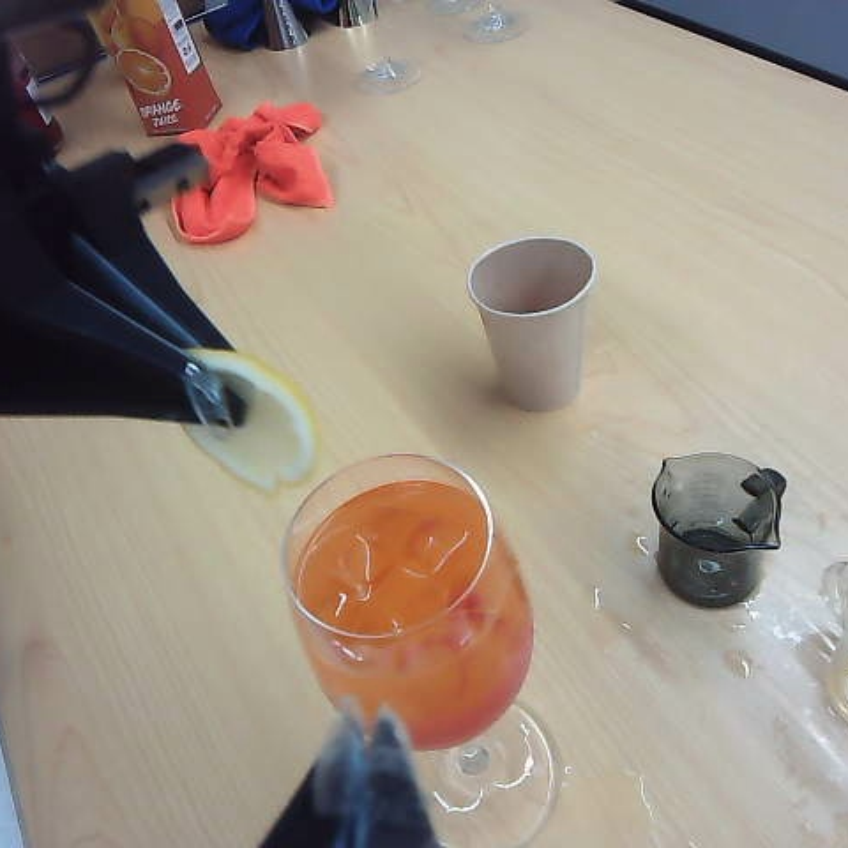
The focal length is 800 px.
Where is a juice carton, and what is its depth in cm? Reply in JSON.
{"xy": [154, 60], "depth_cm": 78.9}
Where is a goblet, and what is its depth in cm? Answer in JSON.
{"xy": [401, 566], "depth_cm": 25.0}
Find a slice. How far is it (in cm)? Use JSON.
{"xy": [262, 426], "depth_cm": 22.0}
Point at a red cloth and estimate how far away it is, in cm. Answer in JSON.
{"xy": [249, 168], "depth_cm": 75.9}
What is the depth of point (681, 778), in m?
0.37
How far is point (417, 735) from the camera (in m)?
0.24
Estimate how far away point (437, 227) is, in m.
0.68
